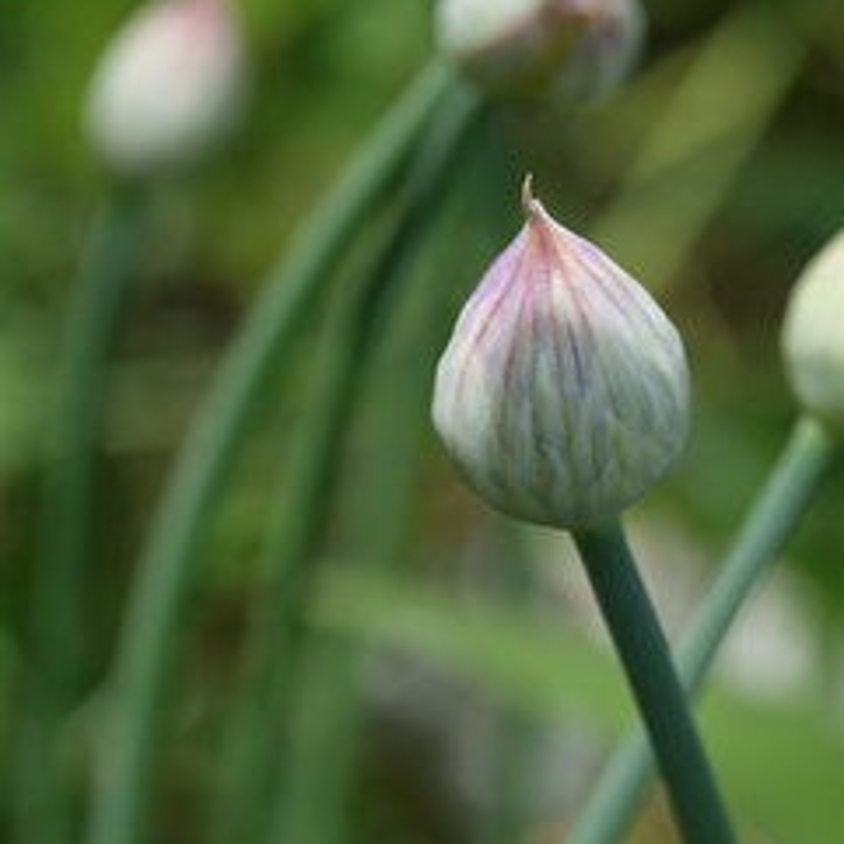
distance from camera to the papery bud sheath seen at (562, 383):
9 inches
